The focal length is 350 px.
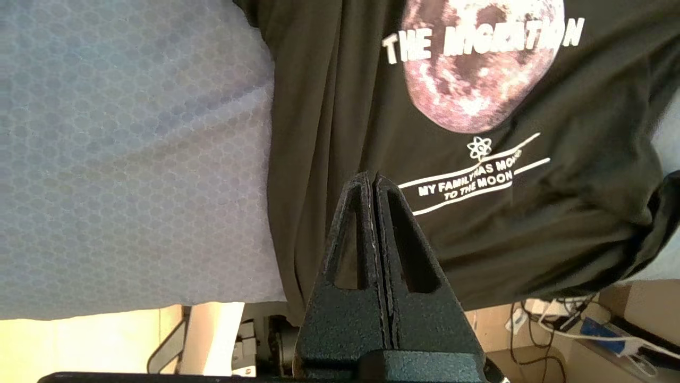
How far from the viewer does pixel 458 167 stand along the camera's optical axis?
26.6 cm

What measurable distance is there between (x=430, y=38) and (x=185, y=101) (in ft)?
0.53

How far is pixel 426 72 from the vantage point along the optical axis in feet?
0.78

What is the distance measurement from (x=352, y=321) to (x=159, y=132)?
16.9cm

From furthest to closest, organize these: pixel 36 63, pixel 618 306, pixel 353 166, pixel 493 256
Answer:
pixel 618 306
pixel 493 256
pixel 353 166
pixel 36 63

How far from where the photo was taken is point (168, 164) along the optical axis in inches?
7.95

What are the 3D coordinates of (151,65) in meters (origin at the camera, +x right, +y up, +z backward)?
(-0.101, 0.070, -0.183)

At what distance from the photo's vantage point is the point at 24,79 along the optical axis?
16.7 centimetres

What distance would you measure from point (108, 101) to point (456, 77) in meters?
0.22

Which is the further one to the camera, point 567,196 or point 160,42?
point 567,196

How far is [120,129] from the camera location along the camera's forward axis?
186 mm

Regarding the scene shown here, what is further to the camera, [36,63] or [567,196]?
[567,196]

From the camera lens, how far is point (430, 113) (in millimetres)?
246

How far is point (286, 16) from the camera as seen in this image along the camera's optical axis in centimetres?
19.0

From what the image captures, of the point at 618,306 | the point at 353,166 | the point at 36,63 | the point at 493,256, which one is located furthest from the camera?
the point at 618,306

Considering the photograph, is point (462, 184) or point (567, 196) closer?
point (462, 184)

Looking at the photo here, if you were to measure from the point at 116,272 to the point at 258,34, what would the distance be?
0.17 m

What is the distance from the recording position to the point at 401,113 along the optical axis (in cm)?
23.7

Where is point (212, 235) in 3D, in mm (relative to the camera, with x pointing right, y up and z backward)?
(-86, -26, -231)

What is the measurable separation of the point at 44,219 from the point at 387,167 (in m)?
0.21

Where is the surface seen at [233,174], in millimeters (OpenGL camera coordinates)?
(-68, 14, -220)

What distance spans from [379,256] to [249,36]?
16.5 cm

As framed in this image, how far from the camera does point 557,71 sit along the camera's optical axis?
280mm
